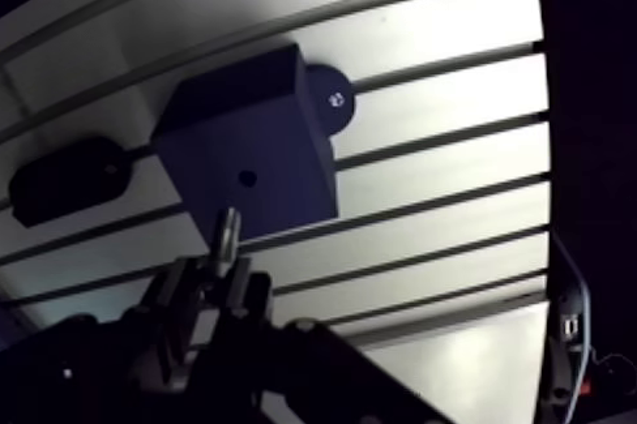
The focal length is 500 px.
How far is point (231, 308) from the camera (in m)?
0.14
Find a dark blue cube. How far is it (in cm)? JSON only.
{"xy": [240, 141], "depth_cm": 23.3}
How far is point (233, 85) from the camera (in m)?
0.25
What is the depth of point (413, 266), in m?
0.38
